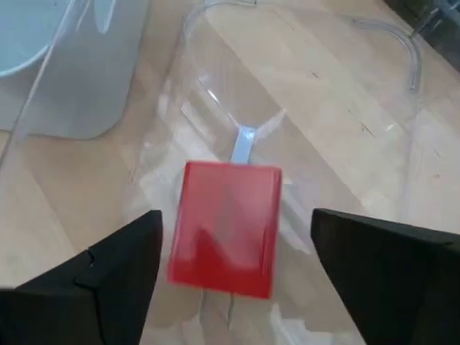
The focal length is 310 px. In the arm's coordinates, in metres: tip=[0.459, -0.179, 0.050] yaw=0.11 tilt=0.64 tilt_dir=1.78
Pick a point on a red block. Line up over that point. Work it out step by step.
Red block: pixel (225, 228)
Spot straight below the gripper: (240, 232)
Error right in the image ≈ -0.007 m
Error up in the image ≈ 0.002 m
Image right, in the arm's axes = (cos(yaw), sin(yaw)) = (cos(0.11), sin(0.11)) = (0.994, 0.110)
Image up, in the arm's axes = (-sin(yaw), cos(yaw)) = (-0.110, 0.994)
Move = error right · image right + error up · image up = -0.007 · (0.994, 0.110) + 0.002 · (-0.110, 0.994) = (-0.007, 0.001) m
Goal = tip + move = (0.459, -0.179) + (-0.007, 0.001) = (0.452, -0.178) m
Distance to move = √((-0.007)² + 0.001²) = 0.007 m
Lined up before the move (within 0.02 m)? 0.007 < 0.02, so yes
